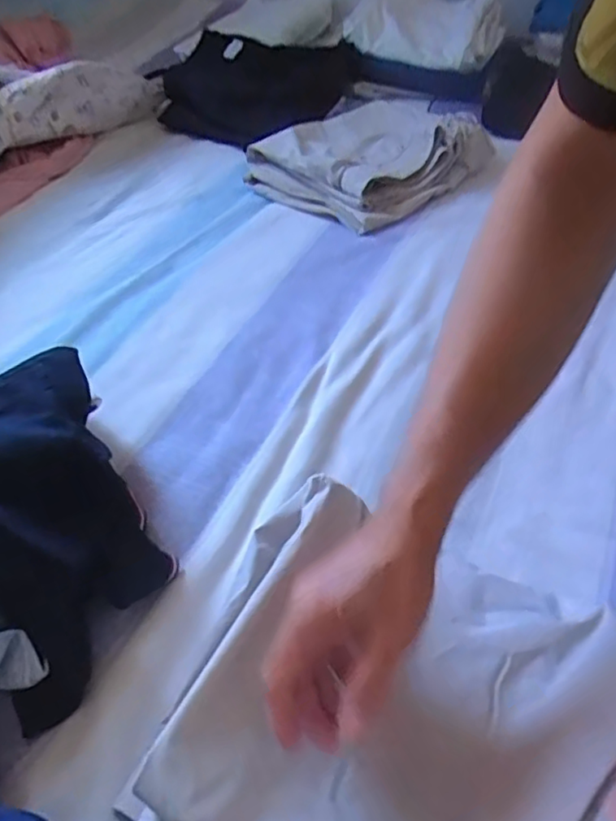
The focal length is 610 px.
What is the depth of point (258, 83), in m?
0.955
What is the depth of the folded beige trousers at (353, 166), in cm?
87.4
